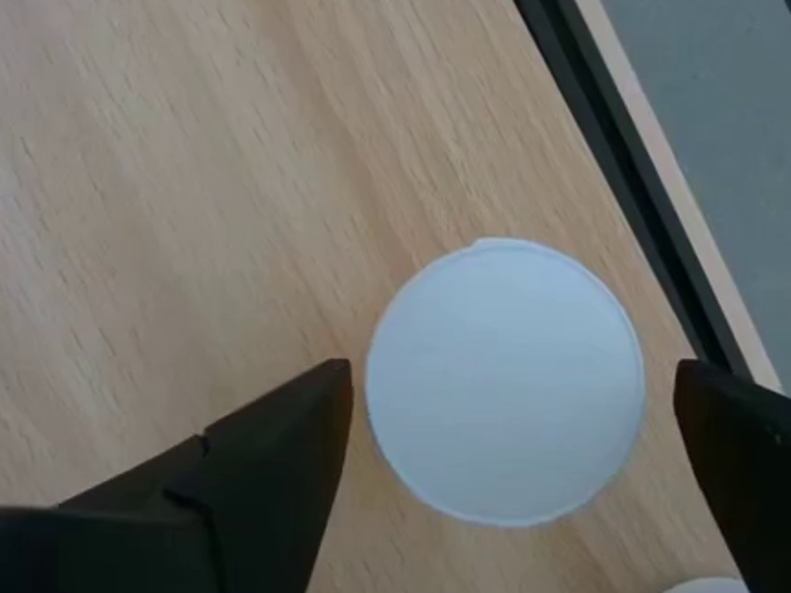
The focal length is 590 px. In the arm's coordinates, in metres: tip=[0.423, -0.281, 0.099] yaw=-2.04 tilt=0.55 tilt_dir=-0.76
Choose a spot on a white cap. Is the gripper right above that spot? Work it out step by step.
White cap: pixel (502, 359)
Where the gripper would land: (522, 380)
Offset right in the picture ≈ -0.007 m
Offset up in the picture ≈ 0.003 m
Picture right, in the arm's axes = (cos(yaw), sin(yaw)) = (cos(-2.04), sin(-2.04)) = (-0.452, -0.892)
Picture up, in the arm's axes = (-sin(yaw), cos(yaw)) = (0.892, -0.452)
Move = offset right * picture right + offset up * picture up = -0.007 * (-0.452, -0.892) + 0.003 * (0.892, -0.452) = (0.006, 0.005) m
Goal = tip + move = (0.423, -0.281) + (0.006, 0.005) = (0.429, -0.276) m
Length of the move = sqrt(0.006^2 + 0.005^2) = 0.008 m
Lined up (within 0.02 m)? 0.008 < 0.02, so yes
